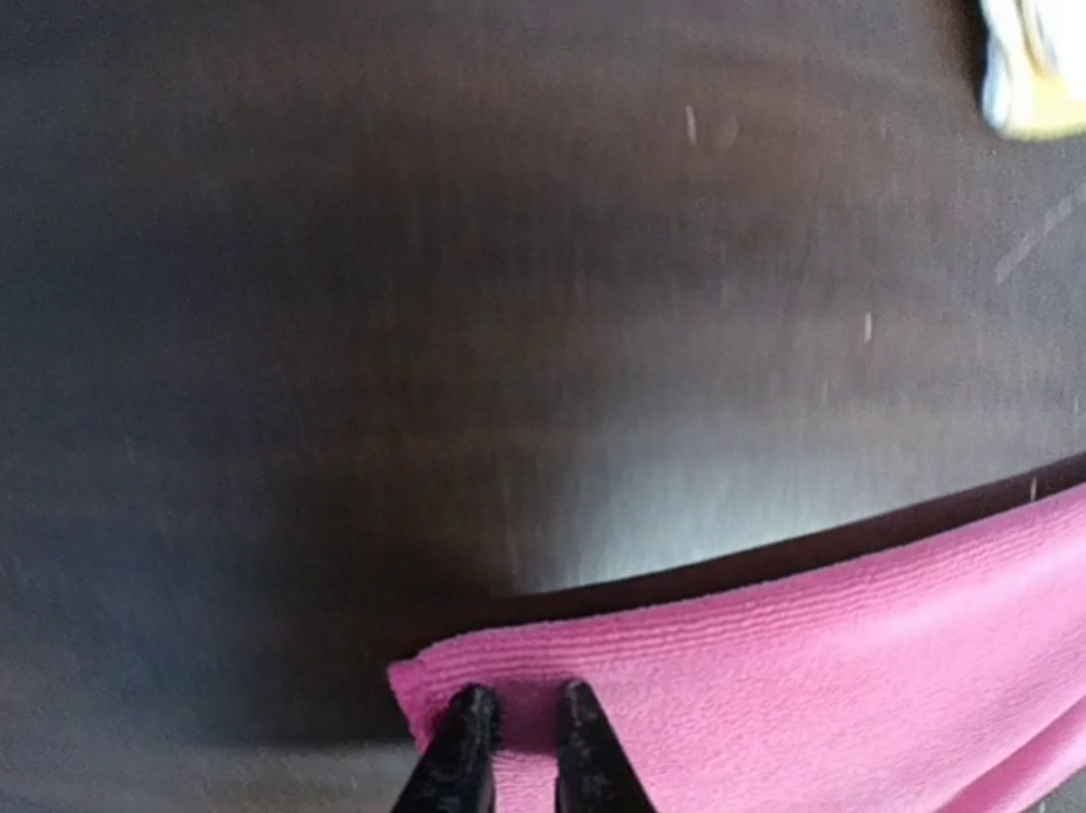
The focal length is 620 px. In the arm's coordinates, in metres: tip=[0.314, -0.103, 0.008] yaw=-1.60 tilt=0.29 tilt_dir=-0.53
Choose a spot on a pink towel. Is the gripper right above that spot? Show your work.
Pink towel: pixel (902, 679)
Going straight down, the gripper lands at: (522, 711)
Offset right in the image ≈ 0.081 m
Offset up in the image ≈ -0.010 m (measured in the arm's xy plane; from this camera angle, the point appears above the landing spot)
Image right, in the arm's axes = (cos(yaw), sin(yaw)) = (cos(-1.60), sin(-1.60)) = (-0.029, -1.000)
Image up, in the arm's axes = (-sin(yaw), cos(yaw)) = (1.000, -0.029)
Move = offset right × image right + offset up × image up = 0.081 × (-0.029, -1.000) + (-0.010) × (1.000, -0.029) = (-0.012, -0.081) m
Target = tip + move = (0.314, -0.103) + (-0.012, -0.081) = (0.302, -0.184) m
Distance to move = √((-0.012)² + (-0.081)²) = 0.082 m
Lined up (within 0.02 m)? 0.082 ≥ 0.02, so no
